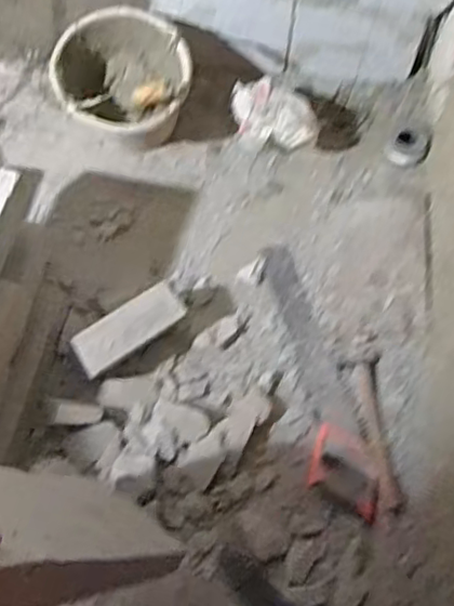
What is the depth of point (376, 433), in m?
1.20
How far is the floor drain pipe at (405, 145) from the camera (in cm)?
144.6
